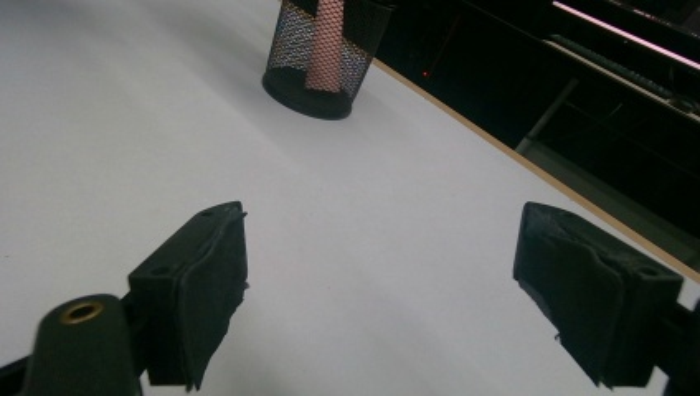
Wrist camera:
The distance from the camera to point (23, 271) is 12.4 centimetres.
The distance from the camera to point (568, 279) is 7.7 centimetres.
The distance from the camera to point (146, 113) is 21.6 centimetres.
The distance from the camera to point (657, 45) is 123.3 centimetres.
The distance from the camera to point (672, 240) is 135.7 centimetres.
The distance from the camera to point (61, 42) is 23.9 centimetres.
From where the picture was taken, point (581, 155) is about 150.1 centimetres away.
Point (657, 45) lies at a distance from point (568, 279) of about 163.9 centimetres.
